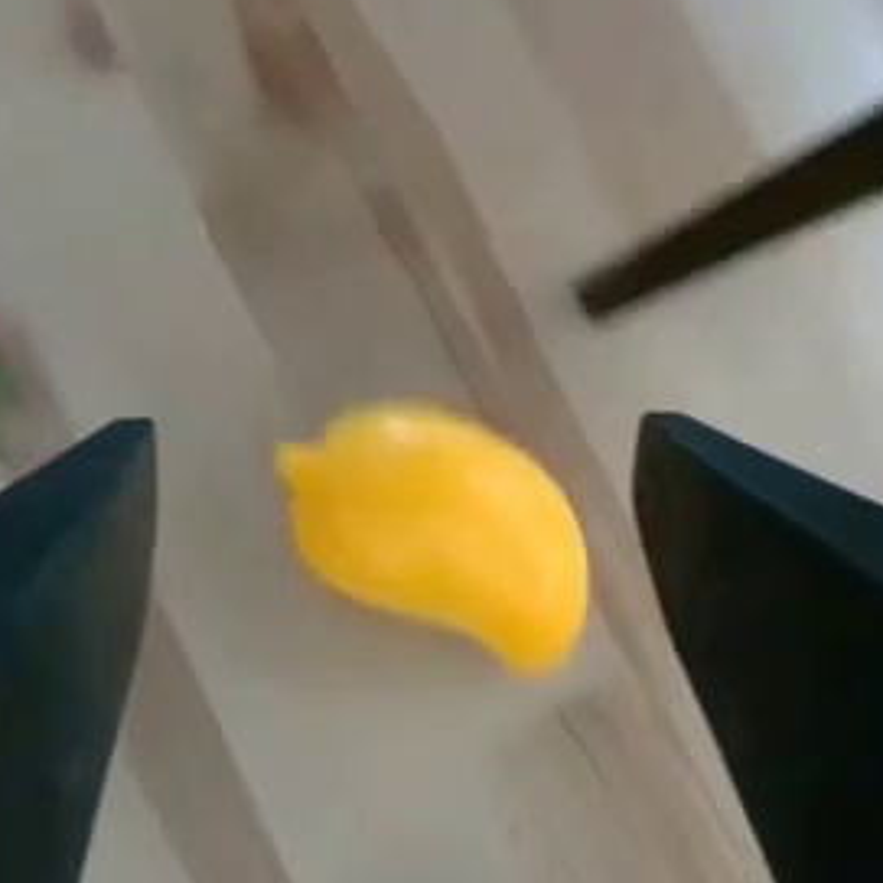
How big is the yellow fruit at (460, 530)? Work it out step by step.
Physical size ≈ 6.5 cm
Opposite edges: (277, 450), (587, 586)
Size in the image = sqrt((587 - 277)^2 + (586 - 450)^2) = 339 px
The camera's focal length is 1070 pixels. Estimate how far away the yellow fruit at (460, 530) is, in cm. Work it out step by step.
Distance from the camera = focal length * physical size / size in the image = 1070 * 6.5 / 339 = 20.5 cm
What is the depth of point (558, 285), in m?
0.244
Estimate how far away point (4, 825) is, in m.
0.068
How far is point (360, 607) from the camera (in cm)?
22.4
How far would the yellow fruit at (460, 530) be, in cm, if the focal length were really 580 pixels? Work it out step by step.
Distance from the camera = focal length * physical size / size in the image = 580 * 6.5 / 339 = 11.1 cm
